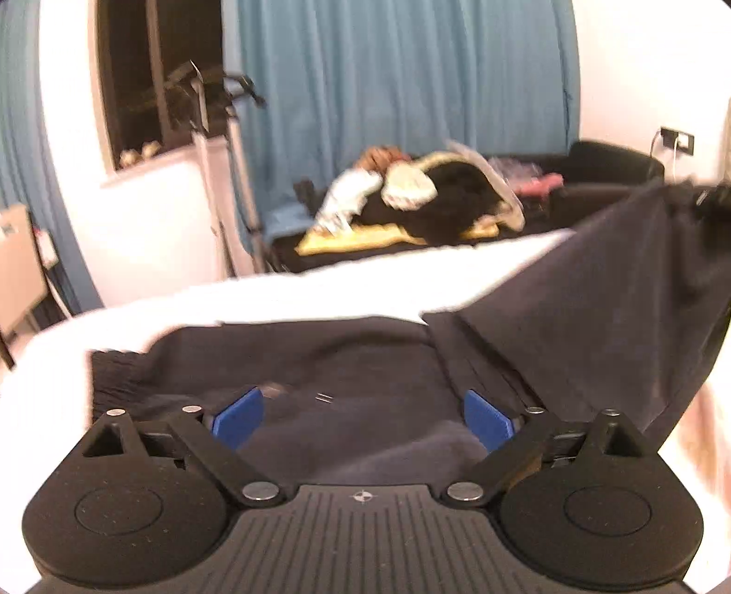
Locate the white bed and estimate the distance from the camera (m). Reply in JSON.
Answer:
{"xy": [321, 289], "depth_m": 0.474}

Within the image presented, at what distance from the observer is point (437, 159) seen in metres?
1.11

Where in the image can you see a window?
(154, 75)

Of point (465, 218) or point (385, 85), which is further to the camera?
point (385, 85)

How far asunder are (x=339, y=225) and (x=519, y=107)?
1.11 meters

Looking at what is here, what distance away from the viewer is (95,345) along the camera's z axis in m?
0.39

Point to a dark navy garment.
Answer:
[349,368]

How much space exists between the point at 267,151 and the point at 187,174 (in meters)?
0.38

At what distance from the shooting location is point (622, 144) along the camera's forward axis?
46.27 inches

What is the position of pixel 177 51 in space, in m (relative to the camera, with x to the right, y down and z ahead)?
(-0.838, -1.109, 1.098)

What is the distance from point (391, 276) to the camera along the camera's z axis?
19.42 inches

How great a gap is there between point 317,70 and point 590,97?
4.369 ft

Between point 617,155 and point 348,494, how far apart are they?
5.516 feet

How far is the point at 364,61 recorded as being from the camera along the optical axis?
118.2 cm

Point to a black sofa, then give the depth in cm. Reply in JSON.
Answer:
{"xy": [614, 168], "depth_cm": 116.2}

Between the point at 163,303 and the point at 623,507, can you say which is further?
the point at 163,303

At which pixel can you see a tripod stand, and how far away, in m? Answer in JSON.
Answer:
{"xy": [203, 157], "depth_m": 0.990}

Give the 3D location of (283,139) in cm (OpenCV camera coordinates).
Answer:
(-32.9, -63.4, 127.4)

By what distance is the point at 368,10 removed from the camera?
3.484ft

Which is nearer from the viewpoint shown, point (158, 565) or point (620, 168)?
point (158, 565)

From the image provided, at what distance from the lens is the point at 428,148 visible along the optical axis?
1.42 m

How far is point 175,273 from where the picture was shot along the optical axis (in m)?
1.48
